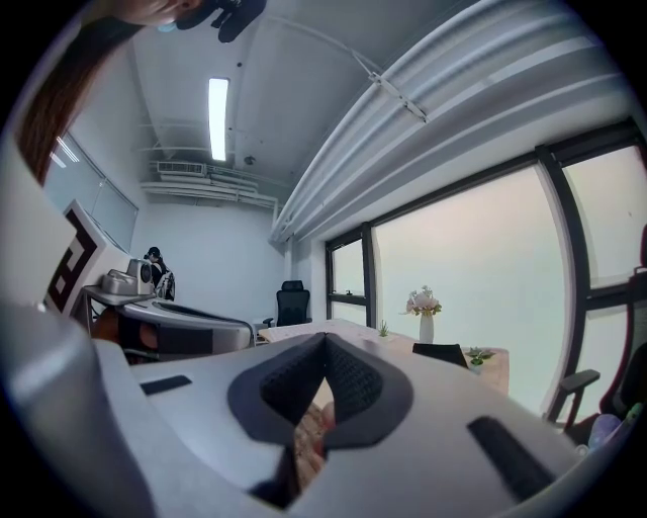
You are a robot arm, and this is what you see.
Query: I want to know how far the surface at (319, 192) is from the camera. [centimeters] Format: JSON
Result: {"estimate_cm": 148.8}
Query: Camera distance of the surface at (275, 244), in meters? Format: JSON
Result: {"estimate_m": 3.264}
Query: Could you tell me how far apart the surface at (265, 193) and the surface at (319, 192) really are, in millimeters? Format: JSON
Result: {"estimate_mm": 2038}
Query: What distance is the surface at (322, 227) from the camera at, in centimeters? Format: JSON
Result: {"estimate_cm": 212.9}
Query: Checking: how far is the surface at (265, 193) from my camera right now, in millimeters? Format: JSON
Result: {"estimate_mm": 2957}
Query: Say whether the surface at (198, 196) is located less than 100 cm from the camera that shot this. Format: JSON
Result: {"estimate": false}
